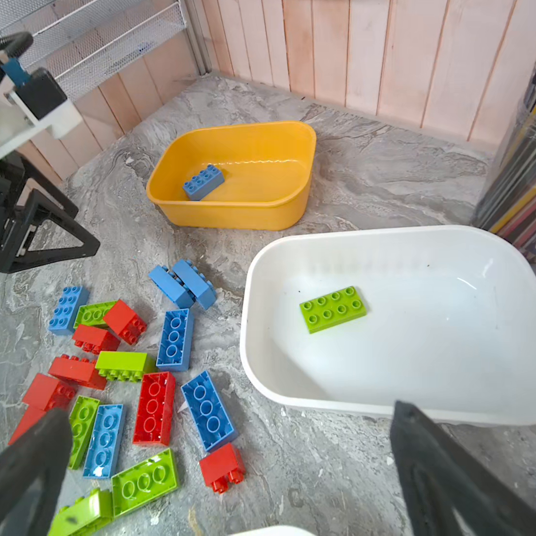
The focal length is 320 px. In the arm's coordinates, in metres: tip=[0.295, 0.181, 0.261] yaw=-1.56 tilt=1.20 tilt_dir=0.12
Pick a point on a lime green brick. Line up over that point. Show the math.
Lime green brick: pixel (117, 364)
Where the gripper would land: (304, 501)
Error right in the image ≈ -0.187 m
Error up in the image ≈ 0.120 m
Image right, in the arm's axes = (cos(yaw), sin(yaw)) = (cos(-1.56), sin(-1.56)) = (0.011, -1.000)
Image up, in the arm's axes = (-sin(yaw), cos(yaw)) = (1.000, 0.011)
Move = error right · image right + error up · image up = -0.187 · (0.011, -1.000) + 0.120 · (1.000, 0.011) = (0.118, 0.188) m
Goal = tip + move = (0.295, 0.181) + (0.118, 0.188) = (0.413, 0.369) m
Length of the move = √(0.118² + 0.188²) = 0.222 m
Lined up already (within 0.02 m)? 0.222 ≥ 0.02, so no
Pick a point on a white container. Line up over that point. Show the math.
White container: pixel (457, 344)
Where the gripper would land: (304, 501)
Error right in the image ≈ 0.162 m
Error up in the image ≈ 0.107 m
Image right, in the arm's axes = (cos(yaw), sin(yaw)) = (cos(-1.56), sin(-1.56)) = (0.011, -1.000)
Image up, in the arm's axes = (-sin(yaw), cos(yaw)) = (1.000, 0.011)
Move = error right · image right + error up · image up = 0.162 · (0.011, -1.000) + 0.107 · (1.000, 0.011) = (0.109, -0.161) m
Goal = tip + move = (0.295, 0.181) + (0.109, -0.161) = (0.404, 0.020) m
Length of the move = √(0.109² + (-0.161)²) = 0.194 m
Lined up already (within 0.02 m)? 0.194 ≥ 0.02, so no
